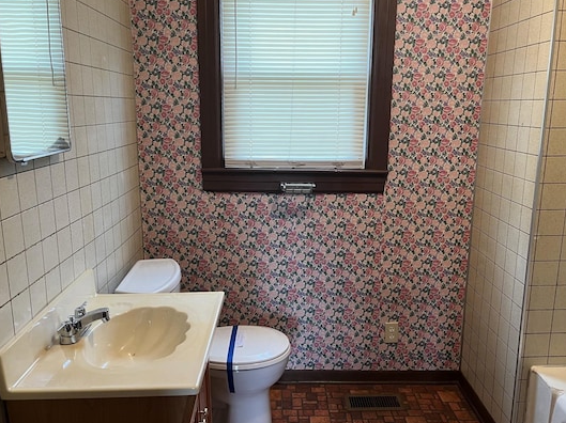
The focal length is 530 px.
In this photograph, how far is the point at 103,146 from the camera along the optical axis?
213 centimetres

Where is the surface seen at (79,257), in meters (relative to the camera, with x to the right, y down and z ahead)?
(-0.70, 0.16, 1.84)

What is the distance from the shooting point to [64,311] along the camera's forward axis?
5.51ft

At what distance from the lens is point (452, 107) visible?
2617 millimetres

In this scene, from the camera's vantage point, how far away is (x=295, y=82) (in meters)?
2.60

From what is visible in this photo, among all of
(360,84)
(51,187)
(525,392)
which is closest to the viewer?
(51,187)

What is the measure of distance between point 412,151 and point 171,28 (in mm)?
1304

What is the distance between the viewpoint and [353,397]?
108 inches

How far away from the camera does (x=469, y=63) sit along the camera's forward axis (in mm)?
2574

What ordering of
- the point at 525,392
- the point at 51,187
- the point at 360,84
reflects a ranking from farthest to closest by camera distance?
the point at 360,84, the point at 525,392, the point at 51,187

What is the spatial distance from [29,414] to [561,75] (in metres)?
2.07

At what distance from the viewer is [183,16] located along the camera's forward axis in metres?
2.54

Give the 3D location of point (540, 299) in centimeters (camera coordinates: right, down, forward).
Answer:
(104, 36, 213)

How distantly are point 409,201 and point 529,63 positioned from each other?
0.85 meters

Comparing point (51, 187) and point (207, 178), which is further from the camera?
point (207, 178)

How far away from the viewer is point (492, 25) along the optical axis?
2505 mm

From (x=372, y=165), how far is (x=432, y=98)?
1.41ft

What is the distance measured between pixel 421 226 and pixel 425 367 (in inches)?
31.3

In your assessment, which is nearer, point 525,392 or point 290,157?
point 525,392

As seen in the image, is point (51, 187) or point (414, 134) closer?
point (51, 187)

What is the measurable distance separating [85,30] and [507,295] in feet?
6.54

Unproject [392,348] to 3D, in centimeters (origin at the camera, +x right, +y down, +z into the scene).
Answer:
(59, 74, 285)

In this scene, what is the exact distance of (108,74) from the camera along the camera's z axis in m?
2.21
